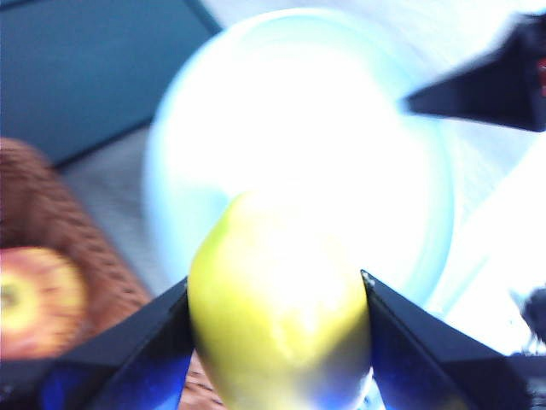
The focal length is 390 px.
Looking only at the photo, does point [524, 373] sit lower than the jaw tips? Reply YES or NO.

YES

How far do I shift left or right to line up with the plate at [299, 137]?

Right by 0.012 meters

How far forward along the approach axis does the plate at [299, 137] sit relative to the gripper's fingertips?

0.114 meters

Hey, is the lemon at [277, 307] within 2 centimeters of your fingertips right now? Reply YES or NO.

NO

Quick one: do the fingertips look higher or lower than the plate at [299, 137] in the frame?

Lower

